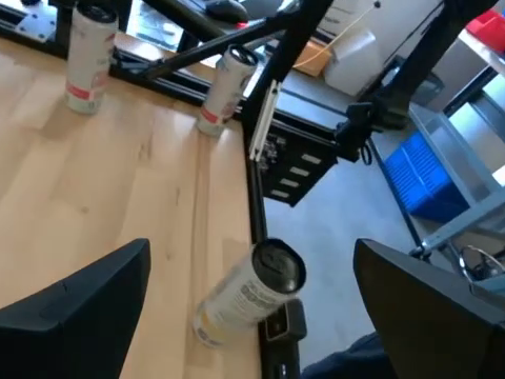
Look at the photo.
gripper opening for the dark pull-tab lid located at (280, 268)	5 cm
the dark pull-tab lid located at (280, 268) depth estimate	30 cm
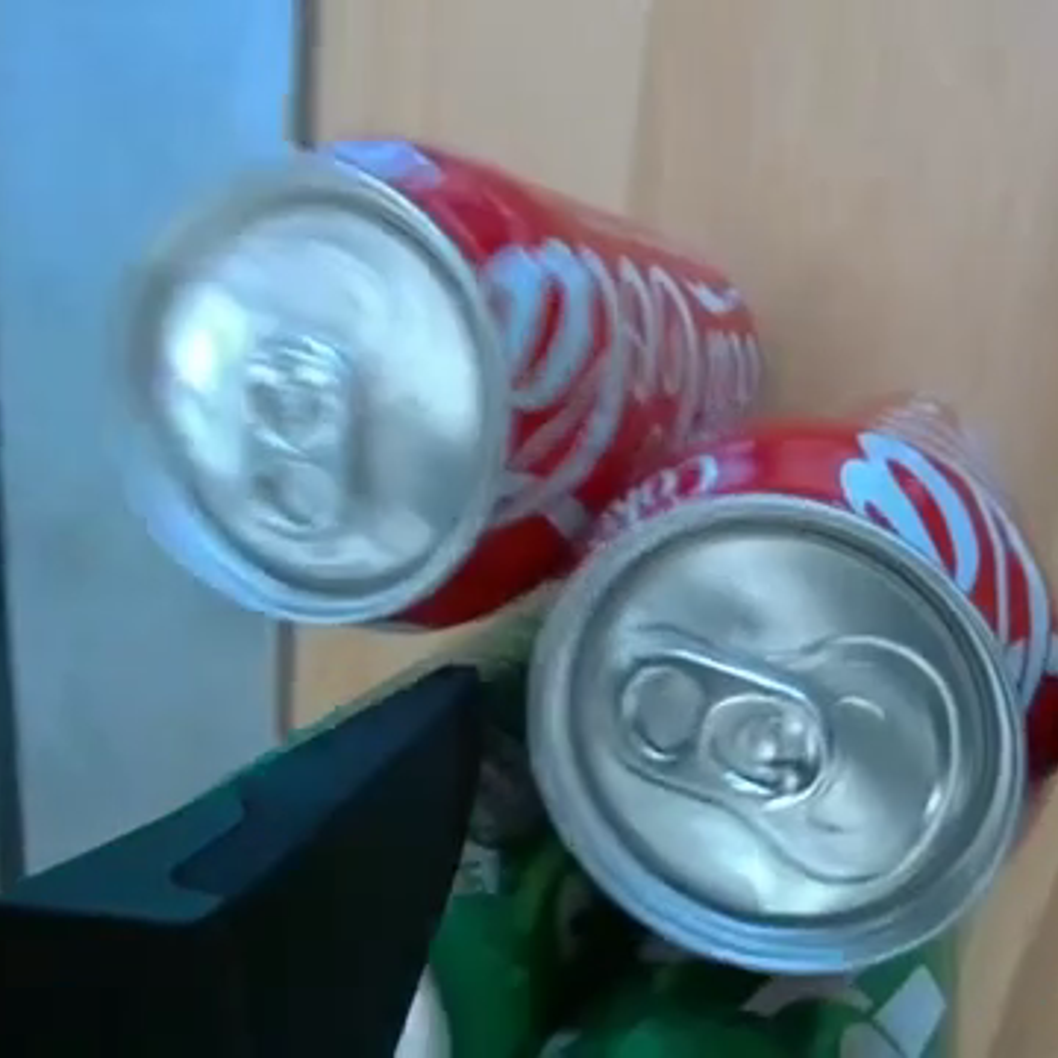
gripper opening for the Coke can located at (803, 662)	6 cm
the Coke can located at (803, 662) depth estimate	10 cm
